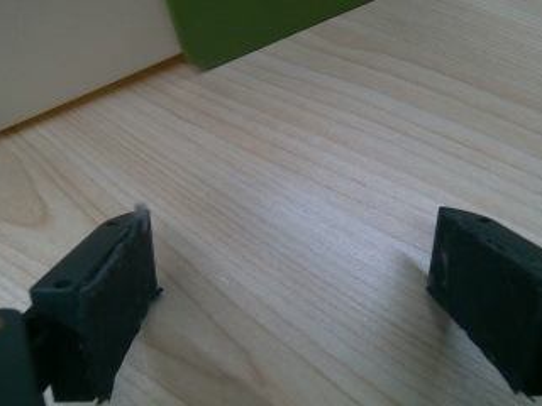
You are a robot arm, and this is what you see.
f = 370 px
The spot at (517, 300) lies at roughly 64 mm from the camera.
Of the two, the spot at (387, 27) and the spot at (536, 325), the farther is the spot at (387, 27).
Along the camera's viewing axis, the spot at (278, 78) is 144 mm out.
The z-distance from the camera to the spot at (310, 49) is 152 mm.
The z-distance from the camera to the spot at (226, 293) is 102 mm.
